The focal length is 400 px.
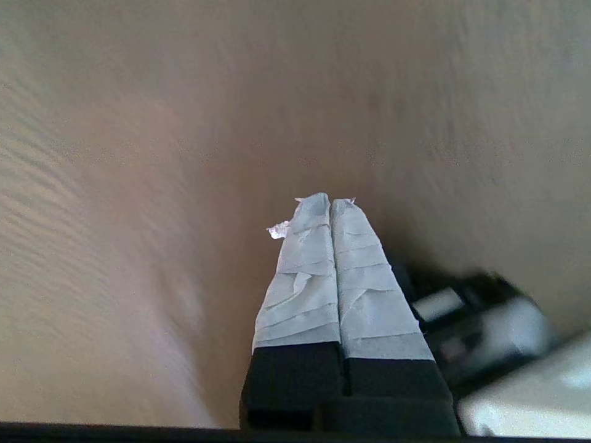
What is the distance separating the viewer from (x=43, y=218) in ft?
1.519

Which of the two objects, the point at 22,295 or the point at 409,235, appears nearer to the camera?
the point at 22,295

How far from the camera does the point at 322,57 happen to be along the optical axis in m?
0.540

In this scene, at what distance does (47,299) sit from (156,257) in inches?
5.69

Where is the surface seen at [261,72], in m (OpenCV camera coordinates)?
(-0.044, -0.190, 0.510)

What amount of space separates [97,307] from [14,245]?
0.133 metres

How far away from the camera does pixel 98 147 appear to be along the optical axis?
45.9cm

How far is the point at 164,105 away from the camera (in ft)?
1.554

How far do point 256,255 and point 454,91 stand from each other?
0.426m

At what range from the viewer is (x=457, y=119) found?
2.296 feet

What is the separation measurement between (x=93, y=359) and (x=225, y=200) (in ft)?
0.986

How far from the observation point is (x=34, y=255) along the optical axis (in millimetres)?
475

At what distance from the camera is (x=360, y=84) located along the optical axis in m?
0.582

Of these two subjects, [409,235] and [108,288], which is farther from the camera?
[409,235]

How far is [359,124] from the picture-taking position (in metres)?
0.610

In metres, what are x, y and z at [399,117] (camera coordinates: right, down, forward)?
(0.165, -0.165, 0.639)

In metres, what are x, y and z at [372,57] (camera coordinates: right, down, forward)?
(0.110, -0.235, 0.574)

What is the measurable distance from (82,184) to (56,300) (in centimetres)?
16.3

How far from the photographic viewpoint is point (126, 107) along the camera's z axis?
1.493 ft

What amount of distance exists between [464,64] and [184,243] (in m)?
0.529

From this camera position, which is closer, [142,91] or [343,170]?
[142,91]
